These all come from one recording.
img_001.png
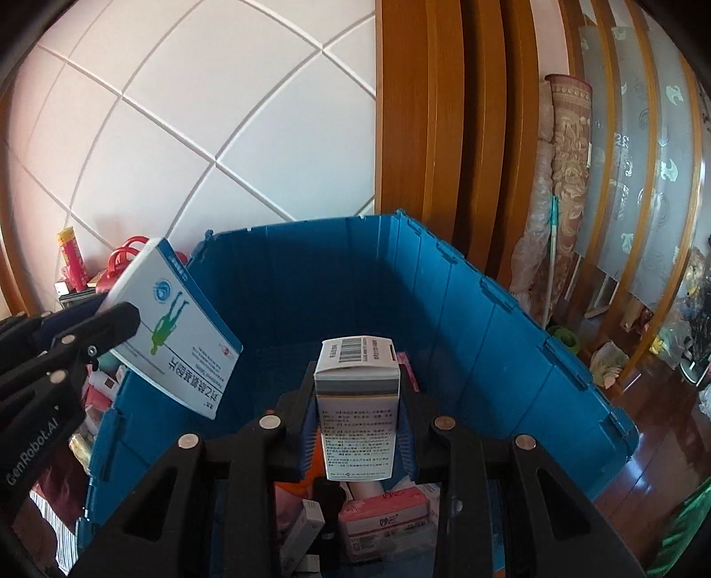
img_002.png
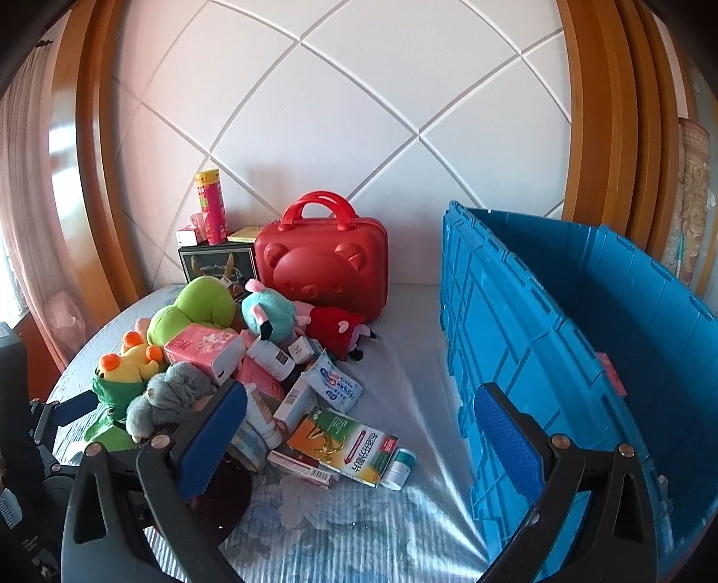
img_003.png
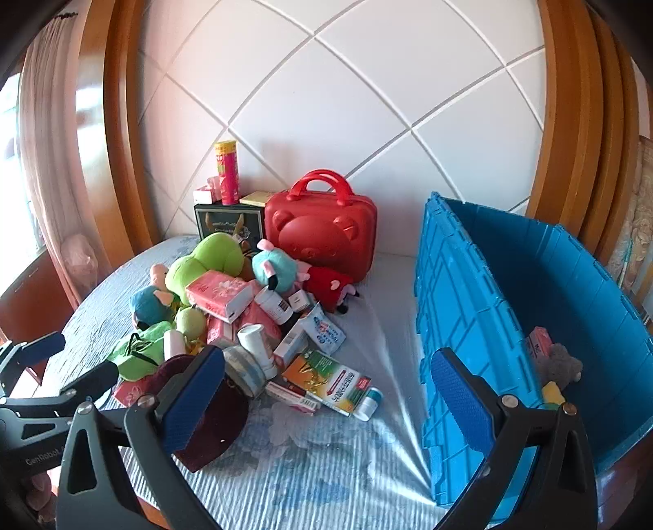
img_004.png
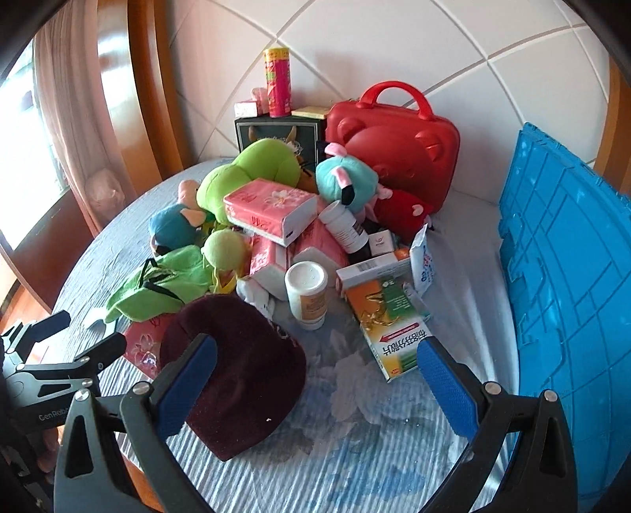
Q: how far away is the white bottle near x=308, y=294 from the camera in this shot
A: roughly 27.8 centimetres
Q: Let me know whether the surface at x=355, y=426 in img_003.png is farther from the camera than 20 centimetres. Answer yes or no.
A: yes
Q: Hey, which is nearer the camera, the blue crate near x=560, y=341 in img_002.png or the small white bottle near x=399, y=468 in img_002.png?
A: the blue crate
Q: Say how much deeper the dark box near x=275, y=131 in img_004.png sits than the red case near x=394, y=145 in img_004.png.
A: roughly 17.0 centimetres
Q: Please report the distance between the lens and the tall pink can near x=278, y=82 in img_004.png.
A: roughly 49.1 centimetres
